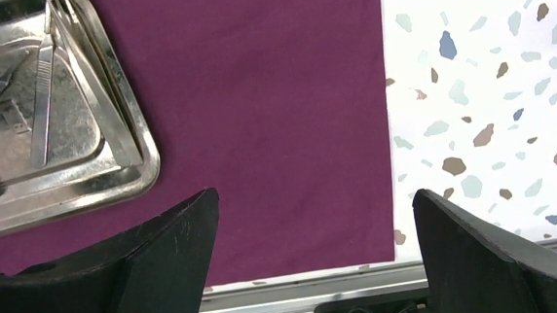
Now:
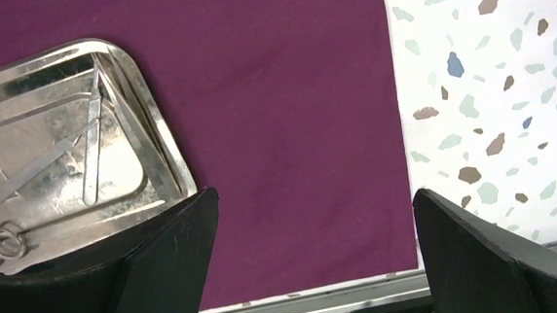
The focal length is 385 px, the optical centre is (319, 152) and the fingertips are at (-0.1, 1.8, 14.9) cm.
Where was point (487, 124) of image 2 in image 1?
[476, 113]
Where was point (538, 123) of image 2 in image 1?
[529, 116]
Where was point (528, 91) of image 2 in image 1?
[521, 81]
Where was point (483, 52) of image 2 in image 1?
[478, 34]
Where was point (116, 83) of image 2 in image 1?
[71, 29]
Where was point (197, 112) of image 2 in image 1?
[164, 74]
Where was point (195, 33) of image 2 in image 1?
out of view
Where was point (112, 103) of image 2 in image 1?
[66, 52]
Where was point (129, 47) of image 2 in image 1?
out of view
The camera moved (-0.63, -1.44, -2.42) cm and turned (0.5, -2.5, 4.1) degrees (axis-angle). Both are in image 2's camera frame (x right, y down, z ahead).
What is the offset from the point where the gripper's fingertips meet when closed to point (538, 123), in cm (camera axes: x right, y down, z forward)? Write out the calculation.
In image 1: (529, 116)
Lens distortion: small
With the camera's turn undone = (529, 116) rotated by (-0.5, 2.5, -4.1) degrees = (548, 103)
Disparity in y = 103 - 123 = -20 px
Pixels from centre = 103 - 152 = -49 px
Depth = (focal length * move down - pixels from centre * move ahead) / disparity = (385 * (-1.44) - (-49) * (-2.42)) / (-20) = (-554.4 - 118.58) / (-20) = -672.98 / (-20) = 33.6 cm
Right of the camera: about 19.3 cm
Down from the camera: about -2.6 cm
From the fingertips = (right, down, depth) - fingertips = (19.3, -2.6, 33.6) - (-0.1, 1.8, 14.9) = (19.4, -4.4, 18.7) cm
Is that point where the fingertips would close? no
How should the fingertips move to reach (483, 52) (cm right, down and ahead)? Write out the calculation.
In image 1: (478, 34)
Lens distortion: small
With the camera's turn undone = (478, 34) rotated by (-0.5, 2.5, -4.1) degrees = (489, 24)
Disparity in y = 24 - 52 = -28 px
Pixels from centre = 24 - 152 = -128 px
Depth = (focal length * move down - pixels from centre * move ahead) / disparity = (385 * (-1.44) - (-128) * (-2.42)) / (-28) = (-554.4 - 309.76) / (-28) = -864.16 / (-28) = 30.9 cm
Right of the camera: about 13.3 cm
Down from the camera: about -8.2 cm
From the fingertips = (right, down, depth) - fingertips = (13.3, -8.2, 30.9) - (-0.1, 1.8, 14.9) = (13.4, -10.0, 16.0) cm
Is that point where the fingertips would close? no
